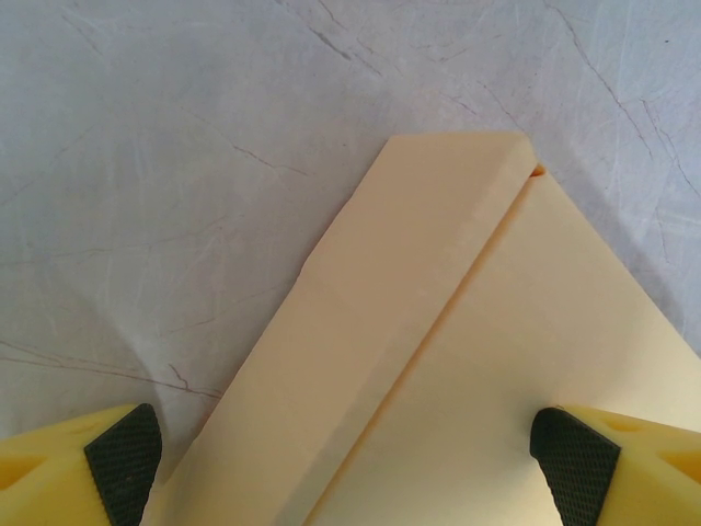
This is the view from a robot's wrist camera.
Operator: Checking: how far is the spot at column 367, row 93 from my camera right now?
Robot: around 9 cm
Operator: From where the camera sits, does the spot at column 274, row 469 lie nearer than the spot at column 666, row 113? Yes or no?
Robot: yes
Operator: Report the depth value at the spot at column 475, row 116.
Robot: around 11 cm
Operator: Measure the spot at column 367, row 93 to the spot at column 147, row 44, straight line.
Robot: around 4 cm
